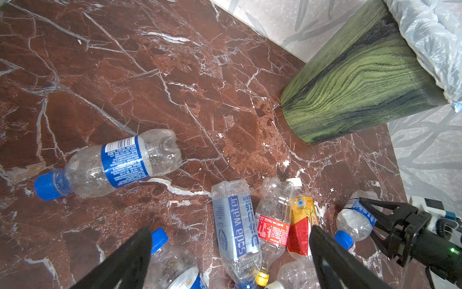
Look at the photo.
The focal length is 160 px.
Tearing strips off a print of this image starting at its top, which of the blue-labelled bottle at x=172, y=268 or the blue-capped bottle at x=101, y=167 is torn away first? Answer: The blue-capped bottle
If you faced the camera, which of your ears, right or left, would be farther from the blue-capped bottle at x=101, y=167? Answer: Left
If the picture loses rows of pixels from its top, does the blue-capped bottle at x=101, y=167 outlast the blue-labelled bottle at x=172, y=268? Answer: No
If the blue-capped bottle at x=101, y=167 and the blue-labelled bottle at x=172, y=268 traded places in a tray, with the blue-labelled bottle at x=172, y=268 moving to where the blue-capped bottle at x=101, y=167 is, which way in the image would the blue-labelled bottle at x=172, y=268 move, right or left? Answer: Left
